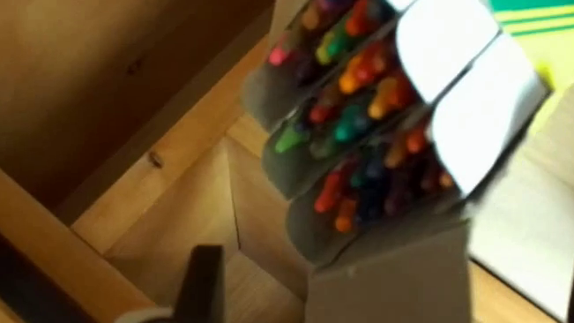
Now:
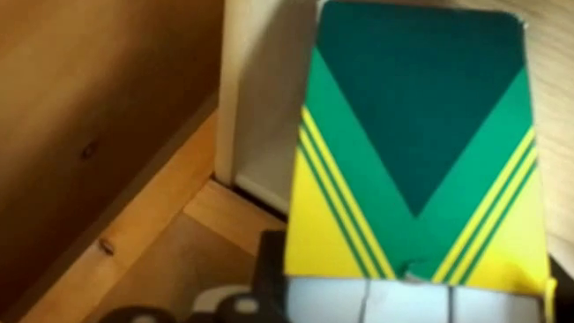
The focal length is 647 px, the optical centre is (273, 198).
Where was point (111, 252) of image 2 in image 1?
[159, 165]
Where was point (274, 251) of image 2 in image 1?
moved
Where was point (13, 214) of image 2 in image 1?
[62, 121]
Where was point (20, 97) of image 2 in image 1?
[77, 10]
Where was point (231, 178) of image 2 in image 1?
hidden
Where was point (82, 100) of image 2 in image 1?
[132, 16]
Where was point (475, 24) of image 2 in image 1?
out of view
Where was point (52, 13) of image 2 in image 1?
out of view
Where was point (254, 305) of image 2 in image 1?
on the gripper
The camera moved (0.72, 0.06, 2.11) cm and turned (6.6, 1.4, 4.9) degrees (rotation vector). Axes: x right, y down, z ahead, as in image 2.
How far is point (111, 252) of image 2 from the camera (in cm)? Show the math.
In image 1: (159, 165)
Lens distortion: small
Without the rotation = (159, 165) rotated by (-6.6, -1.4, -4.9) degrees = (143, 250)
Parallax in x = 143 - 111 = 32 px
Pixels from centre = 143 - 273 = -130 px
Depth = (focal length * move right - pixels from centre * move ahead) / parallax = (647 * 0.72 - (-130) * 2.11) / 32 = (465.84 - (-274.3)) / 32 = 740.14 / 32 = 23.1 cm
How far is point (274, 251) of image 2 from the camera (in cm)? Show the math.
In image 1: it moved, so can't triangulate
Depth by eye ~ 14.8 cm
